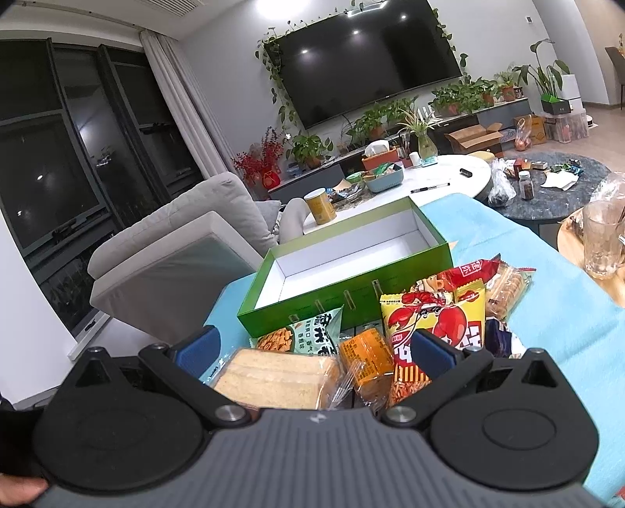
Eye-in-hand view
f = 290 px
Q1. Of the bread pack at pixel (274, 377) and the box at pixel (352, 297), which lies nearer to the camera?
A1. bread pack

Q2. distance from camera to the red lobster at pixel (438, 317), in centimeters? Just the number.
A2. 21

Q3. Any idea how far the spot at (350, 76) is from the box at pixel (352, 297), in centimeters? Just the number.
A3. 246

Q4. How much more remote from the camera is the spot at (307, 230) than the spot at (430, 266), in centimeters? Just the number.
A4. 77

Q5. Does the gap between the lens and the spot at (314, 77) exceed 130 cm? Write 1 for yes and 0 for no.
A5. 1

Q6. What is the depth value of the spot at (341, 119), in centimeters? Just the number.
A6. 237

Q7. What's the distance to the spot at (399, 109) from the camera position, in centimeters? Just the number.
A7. 211

